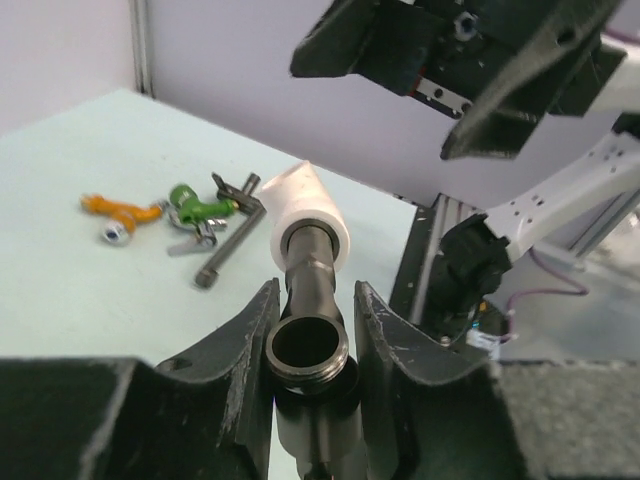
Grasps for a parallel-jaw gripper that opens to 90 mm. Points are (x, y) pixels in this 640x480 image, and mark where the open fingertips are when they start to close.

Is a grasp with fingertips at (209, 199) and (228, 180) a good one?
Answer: Yes

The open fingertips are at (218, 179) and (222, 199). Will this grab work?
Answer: Yes

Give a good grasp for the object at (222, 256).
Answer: [[176, 237], [232, 226]]

